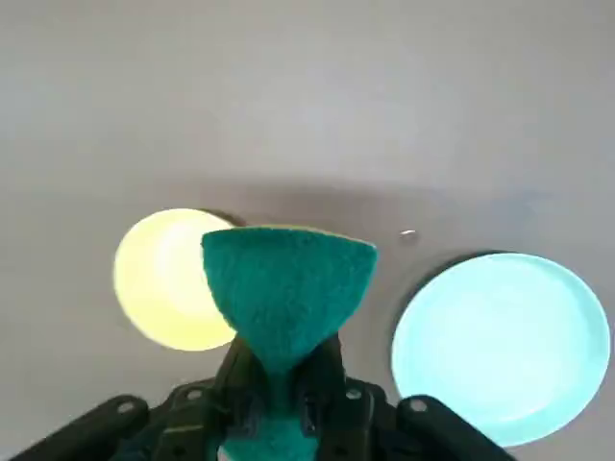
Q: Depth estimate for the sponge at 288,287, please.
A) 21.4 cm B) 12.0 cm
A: B) 12.0 cm
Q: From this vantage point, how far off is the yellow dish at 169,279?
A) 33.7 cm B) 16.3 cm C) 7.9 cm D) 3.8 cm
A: A) 33.7 cm
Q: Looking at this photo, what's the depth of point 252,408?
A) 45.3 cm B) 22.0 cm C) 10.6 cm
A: C) 10.6 cm
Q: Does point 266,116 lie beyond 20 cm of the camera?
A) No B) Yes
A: B) Yes
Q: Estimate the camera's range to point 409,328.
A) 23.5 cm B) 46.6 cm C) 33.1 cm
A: C) 33.1 cm
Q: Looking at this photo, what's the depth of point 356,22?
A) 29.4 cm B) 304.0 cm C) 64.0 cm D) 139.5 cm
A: A) 29.4 cm
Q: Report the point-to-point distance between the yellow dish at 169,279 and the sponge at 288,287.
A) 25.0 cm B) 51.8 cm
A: A) 25.0 cm
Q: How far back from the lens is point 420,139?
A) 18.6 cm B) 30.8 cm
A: B) 30.8 cm
